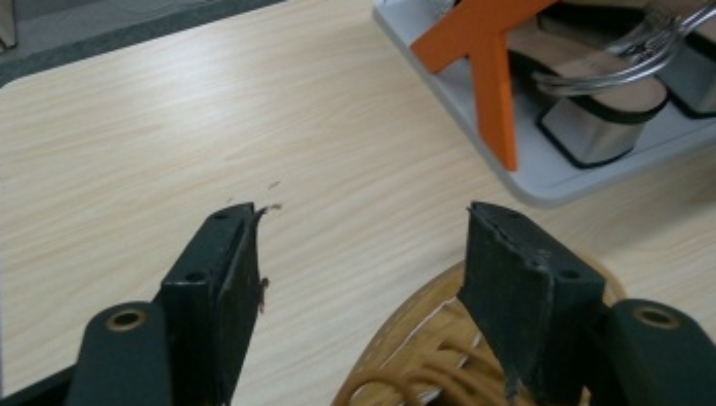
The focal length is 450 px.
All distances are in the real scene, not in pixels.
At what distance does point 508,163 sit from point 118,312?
282mm

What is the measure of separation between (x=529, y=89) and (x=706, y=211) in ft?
0.472

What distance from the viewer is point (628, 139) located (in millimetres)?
303

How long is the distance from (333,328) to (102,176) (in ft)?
0.664

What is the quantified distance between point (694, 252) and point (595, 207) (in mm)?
62

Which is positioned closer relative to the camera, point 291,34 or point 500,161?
point 500,161

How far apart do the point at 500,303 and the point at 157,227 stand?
26.2 cm

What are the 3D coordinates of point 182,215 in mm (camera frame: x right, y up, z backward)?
(-120, -8, -299)

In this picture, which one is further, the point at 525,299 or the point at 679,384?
the point at 525,299

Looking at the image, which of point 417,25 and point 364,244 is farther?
point 417,25

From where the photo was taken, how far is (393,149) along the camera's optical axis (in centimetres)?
33.6

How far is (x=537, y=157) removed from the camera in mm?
322

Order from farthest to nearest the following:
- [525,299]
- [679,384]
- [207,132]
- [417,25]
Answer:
[417,25]
[207,132]
[525,299]
[679,384]

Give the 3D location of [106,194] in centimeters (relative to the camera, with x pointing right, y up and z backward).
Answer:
(-17.9, 0.6, -30.5)

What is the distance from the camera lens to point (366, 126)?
13.69 inches

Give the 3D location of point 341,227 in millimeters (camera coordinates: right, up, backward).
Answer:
(-12, -16, -298)

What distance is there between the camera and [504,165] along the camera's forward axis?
0.312 m

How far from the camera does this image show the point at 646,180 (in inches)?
12.84

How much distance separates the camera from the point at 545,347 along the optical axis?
75 millimetres

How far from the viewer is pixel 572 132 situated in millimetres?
311

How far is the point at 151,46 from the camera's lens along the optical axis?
39.5cm

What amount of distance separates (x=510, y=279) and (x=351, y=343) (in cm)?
18.8

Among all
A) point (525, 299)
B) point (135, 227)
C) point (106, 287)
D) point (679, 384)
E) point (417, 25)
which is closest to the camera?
point (679, 384)
